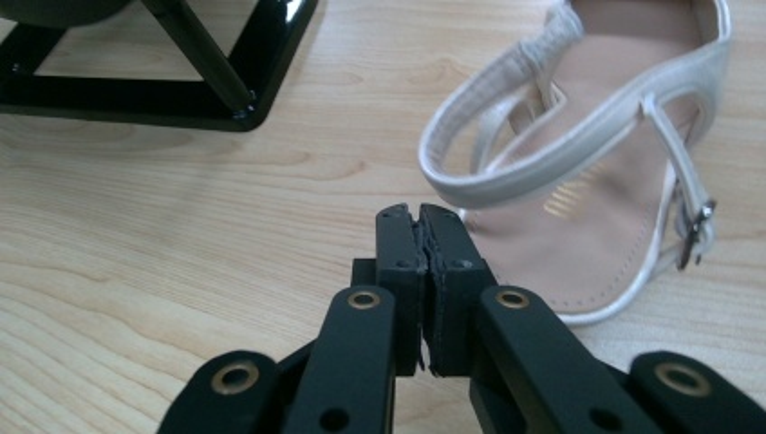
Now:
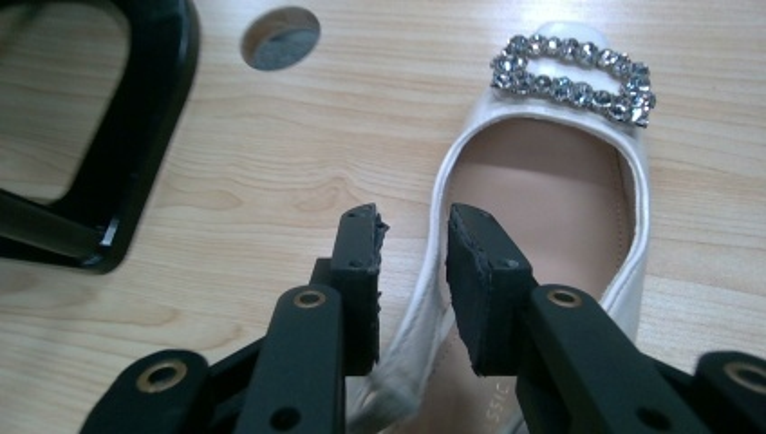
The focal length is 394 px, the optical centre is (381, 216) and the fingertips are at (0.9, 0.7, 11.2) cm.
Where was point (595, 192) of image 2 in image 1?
[676, 47]
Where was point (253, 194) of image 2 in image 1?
[372, 73]
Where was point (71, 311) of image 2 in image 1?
[221, 157]
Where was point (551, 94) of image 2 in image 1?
out of view
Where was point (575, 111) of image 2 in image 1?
out of view
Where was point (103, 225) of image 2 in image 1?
[251, 91]
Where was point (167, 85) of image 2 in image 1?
out of view
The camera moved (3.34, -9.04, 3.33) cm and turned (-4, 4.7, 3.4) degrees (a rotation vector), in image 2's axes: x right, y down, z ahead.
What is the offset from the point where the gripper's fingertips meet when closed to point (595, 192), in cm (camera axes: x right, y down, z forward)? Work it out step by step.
In image 1: (676, 47)
Lens distortion: small
Without the rotation = (676, 47) rotated by (4, -4.7, -3.4) degrees = (626, 8)
Disparity in y = 8 - 192 = -184 px
Pixels from centre = 8 - 216 = -208 px
Depth = (focal length * move down - pixels from centre * move ahead) / disparity = (394 * (-9.04) - (-208) * 3.33) / (-184) = (-3561.76 - (-692.64)) / (-184) = -2869.12 / (-184) = 15.6 cm
Right of the camera = (x - centre x) * depth / focal length = (595 - 381) * 15.6 / 394 = 8.5 cm
Down from the camera = (y - centre y) * depth / focal length = (192 - 216) * 15.6 / 394 = -1.0 cm
Offset = (right, down, depth) - fingertips = (8.5, -1.0, 15.6) - (0.9, 0.7, 11.2) = (7.6, -1.7, 4.4) cm
If I closed now, would that point be between the fingertips? no
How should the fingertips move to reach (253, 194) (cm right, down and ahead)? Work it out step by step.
In image 1: (372, 73)
Lens distortion: small
Without the rotation = (372, 73) rotated by (4, -4.7, -3.4) degrees = (329, 42)
Disparity in y = 42 - 194 = -152 px
Pixels from centre = 42 - 216 = -174 px
Depth = (focal length * move down - pixels from centre * move ahead) / disparity = (394 * (-9.04) - (-174) * 3.33) / (-152) = (-3561.76 - (-579.42)) / (-152) = -2982.34 / (-152) = 19.6 cm
Right of the camera = (x - centre x) * depth / focal length = (253 - 381) * 19.6 / 394 = -6.4 cm
Down from the camera = (y - centre y) * depth / focal length = (194 - 216) * 19.6 / 394 = -1.1 cm
Offset = (right, down, depth) - fingertips = (-6.4, -1.1, 19.6) - (0.9, 0.7, 11.2) = (-7.3, -1.8, 8.4) cm
If I closed now, would that point be between the fingertips? no
